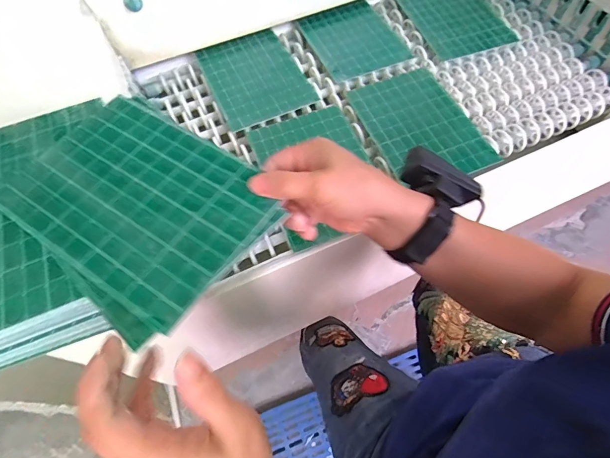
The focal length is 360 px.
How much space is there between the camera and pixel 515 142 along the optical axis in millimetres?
507

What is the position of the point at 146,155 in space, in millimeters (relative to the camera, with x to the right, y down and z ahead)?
(-134, -62, 317)

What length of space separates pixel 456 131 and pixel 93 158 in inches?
17.28

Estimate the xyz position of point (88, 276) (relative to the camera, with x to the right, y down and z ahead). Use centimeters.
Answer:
(-15.2, 3.3, 26.5)

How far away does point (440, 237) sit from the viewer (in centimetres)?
28.8

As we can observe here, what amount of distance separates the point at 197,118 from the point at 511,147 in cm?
46.4

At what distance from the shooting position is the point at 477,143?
48.6 centimetres

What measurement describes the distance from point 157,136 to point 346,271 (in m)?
0.45

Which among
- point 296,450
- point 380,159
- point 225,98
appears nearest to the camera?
point 380,159

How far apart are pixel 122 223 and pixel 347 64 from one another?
1.471ft

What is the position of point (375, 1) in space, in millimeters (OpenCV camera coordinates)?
(136, -432, 684)

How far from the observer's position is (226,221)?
0.917ft

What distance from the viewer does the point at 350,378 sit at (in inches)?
23.83

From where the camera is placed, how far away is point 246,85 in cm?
57.2

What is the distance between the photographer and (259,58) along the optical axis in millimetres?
601

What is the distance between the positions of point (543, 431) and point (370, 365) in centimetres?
39.8

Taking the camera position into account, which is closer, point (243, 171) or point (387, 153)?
point (243, 171)

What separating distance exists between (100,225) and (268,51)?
44.8 cm

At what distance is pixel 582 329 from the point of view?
1.028 feet

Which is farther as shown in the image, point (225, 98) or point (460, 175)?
point (225, 98)

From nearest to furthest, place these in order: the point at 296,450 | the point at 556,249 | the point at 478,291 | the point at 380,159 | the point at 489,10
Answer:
the point at 478,291 < the point at 380,159 < the point at 489,10 < the point at 296,450 < the point at 556,249

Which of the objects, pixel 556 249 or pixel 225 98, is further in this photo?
pixel 556 249

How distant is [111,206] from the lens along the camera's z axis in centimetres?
29.3
